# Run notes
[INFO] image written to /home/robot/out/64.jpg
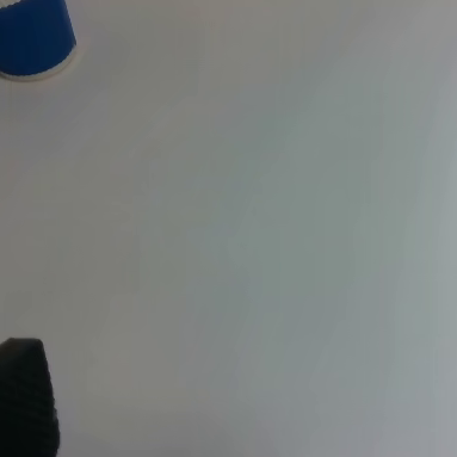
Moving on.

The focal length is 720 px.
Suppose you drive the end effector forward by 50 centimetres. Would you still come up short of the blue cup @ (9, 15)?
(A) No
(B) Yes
(A)
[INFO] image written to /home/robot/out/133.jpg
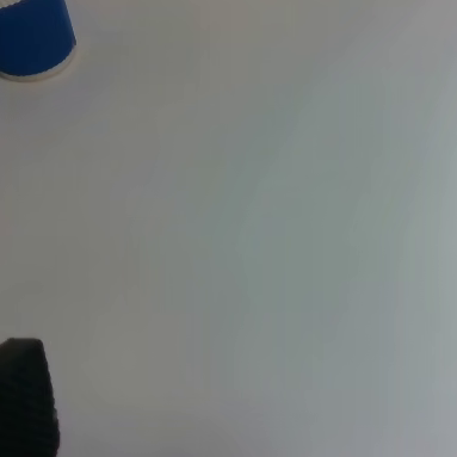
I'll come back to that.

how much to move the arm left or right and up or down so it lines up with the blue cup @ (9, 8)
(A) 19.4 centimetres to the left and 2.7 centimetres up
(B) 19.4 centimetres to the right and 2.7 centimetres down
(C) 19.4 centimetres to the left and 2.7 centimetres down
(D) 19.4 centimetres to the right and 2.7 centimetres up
(A)
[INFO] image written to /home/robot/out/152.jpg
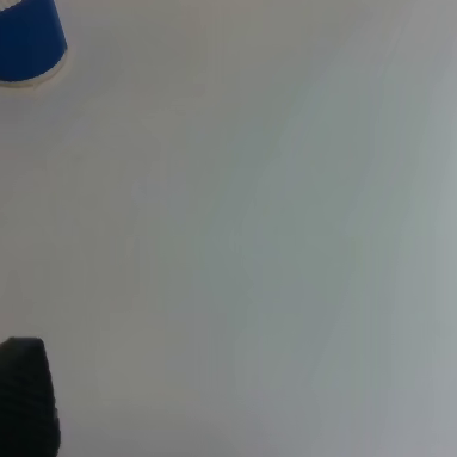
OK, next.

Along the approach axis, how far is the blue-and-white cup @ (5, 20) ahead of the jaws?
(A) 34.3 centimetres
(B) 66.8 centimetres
(A)
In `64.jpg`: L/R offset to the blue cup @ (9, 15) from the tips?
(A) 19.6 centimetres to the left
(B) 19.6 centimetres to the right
(A)
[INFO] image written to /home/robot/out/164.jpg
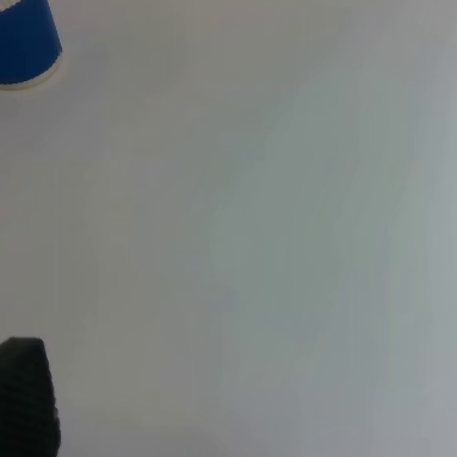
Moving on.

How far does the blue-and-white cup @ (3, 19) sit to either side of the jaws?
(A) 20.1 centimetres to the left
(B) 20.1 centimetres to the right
(A)
